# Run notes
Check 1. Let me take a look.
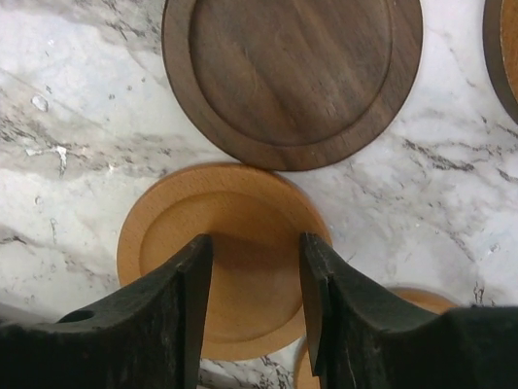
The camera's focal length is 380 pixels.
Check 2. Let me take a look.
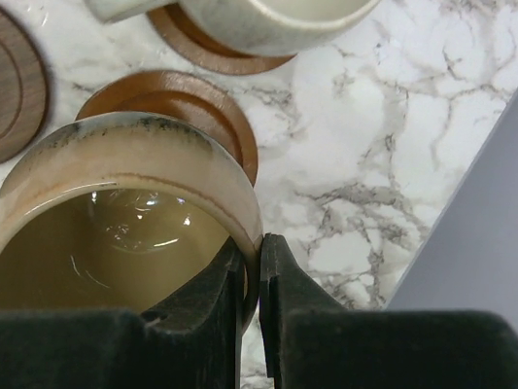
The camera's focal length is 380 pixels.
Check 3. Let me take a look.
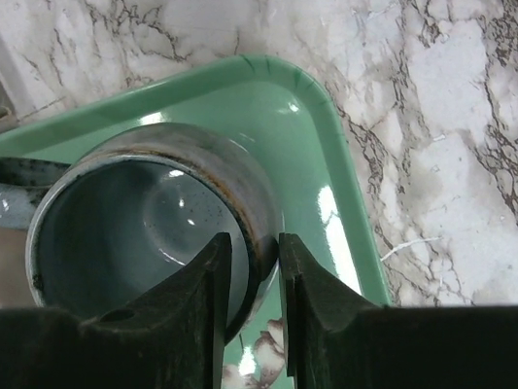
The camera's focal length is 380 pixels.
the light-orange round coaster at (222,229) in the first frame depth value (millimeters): 154
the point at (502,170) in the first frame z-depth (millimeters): 148
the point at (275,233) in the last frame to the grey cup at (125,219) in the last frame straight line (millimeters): 78
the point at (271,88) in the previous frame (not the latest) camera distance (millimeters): 239
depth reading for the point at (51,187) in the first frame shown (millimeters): 156
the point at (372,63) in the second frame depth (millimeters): 253
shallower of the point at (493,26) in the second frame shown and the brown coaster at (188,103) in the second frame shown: brown coaster at (188,103) in the second frame shown
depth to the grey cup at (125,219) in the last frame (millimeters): 185
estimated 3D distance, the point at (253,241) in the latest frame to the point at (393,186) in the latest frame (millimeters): 116
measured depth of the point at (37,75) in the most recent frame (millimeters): 213
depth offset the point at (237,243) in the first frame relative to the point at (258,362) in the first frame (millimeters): -25
